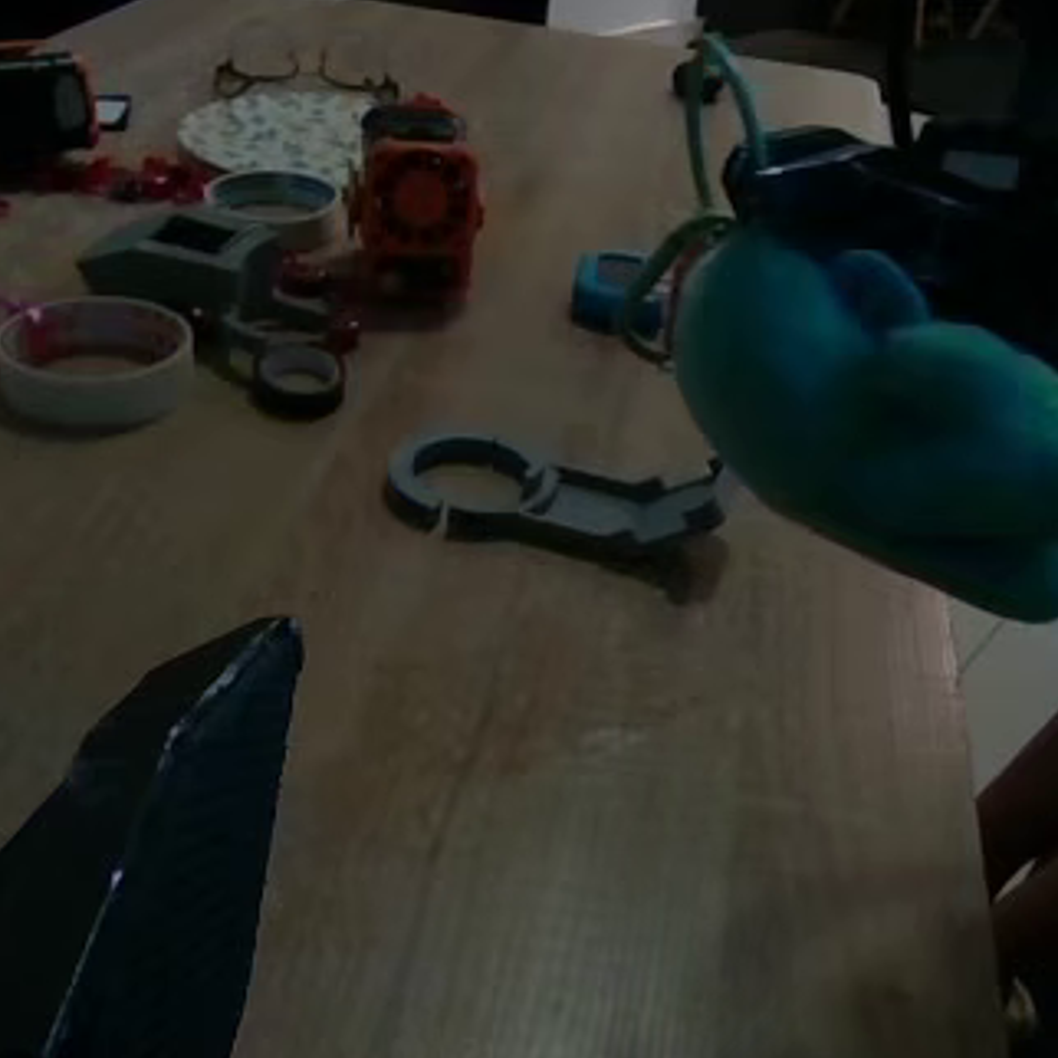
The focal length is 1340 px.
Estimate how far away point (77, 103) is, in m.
0.751
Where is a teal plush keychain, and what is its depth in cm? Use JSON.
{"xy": [895, 428], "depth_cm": 22.8}
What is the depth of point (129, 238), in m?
0.623
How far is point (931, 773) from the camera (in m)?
0.419
